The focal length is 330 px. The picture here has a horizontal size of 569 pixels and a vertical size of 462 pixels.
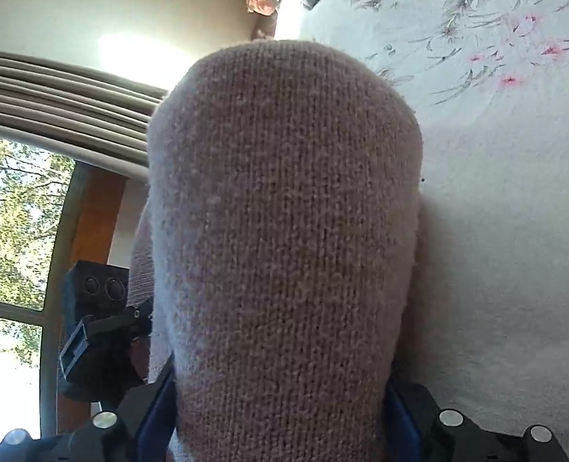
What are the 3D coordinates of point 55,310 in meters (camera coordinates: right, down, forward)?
(-0.861, 0.275, 0.993)

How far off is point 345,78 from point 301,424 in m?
0.100

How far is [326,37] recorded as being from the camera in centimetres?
57.6

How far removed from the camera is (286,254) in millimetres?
85

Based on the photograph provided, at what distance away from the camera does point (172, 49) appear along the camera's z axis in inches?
49.27

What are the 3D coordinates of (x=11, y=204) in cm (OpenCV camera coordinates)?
(-102.9, -13.6, 93.3)

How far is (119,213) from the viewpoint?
109.6cm

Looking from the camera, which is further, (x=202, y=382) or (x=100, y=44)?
(x=100, y=44)

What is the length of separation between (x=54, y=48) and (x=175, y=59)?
0.542 meters

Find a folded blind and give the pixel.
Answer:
(7, 79)

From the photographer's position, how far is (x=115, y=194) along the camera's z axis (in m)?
1.094

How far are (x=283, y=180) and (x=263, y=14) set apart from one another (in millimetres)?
1715

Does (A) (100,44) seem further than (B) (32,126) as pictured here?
Yes

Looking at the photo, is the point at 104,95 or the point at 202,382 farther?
the point at 104,95

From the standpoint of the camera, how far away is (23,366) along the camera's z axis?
0.914 meters

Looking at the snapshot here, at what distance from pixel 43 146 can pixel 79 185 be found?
9.95 inches

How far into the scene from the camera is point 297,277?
0.279 ft

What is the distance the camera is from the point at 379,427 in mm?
91
